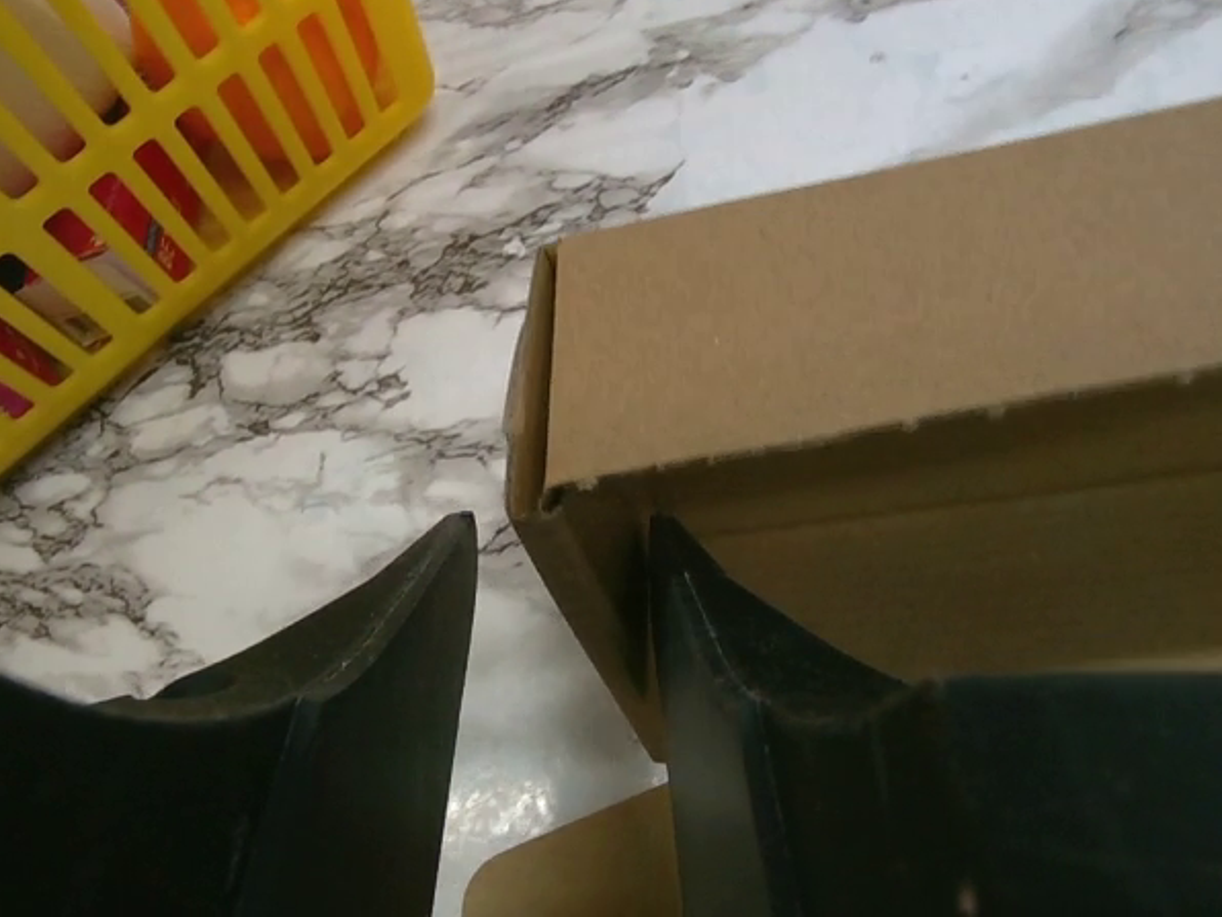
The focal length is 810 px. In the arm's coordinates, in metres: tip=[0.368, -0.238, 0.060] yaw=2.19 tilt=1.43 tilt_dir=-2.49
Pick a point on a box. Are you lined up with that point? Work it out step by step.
Box: pixel (933, 394)
Spot straight below the gripper: (609, 613)
Offset right in the picture ≈ 0.057 m
Offset up in the picture ≈ -0.009 m, after correcting for the viewing angle (in raw pixels, the point is above the landing spot)
Picture right, in the arm's axes = (cos(yaw), sin(yaw)) = (cos(2.19), sin(2.19)) = (-0.580, 0.814)
Picture up, in the arm's axes = (-sin(yaw), cos(yaw)) = (-0.814, -0.580)
Move = offset right × picture right + offset up × picture up = 0.057 × (-0.580, 0.814) + (-0.009) × (-0.814, -0.580) = (-0.026, 0.052) m
Target = tip + move = (0.368, -0.238) + (-0.026, 0.052) = (0.342, -0.186) m
Length of the move = √((-0.026)² + 0.052²) = 0.058 m
Lined up (within 0.02 m)? 0.058 ≥ 0.02, so no
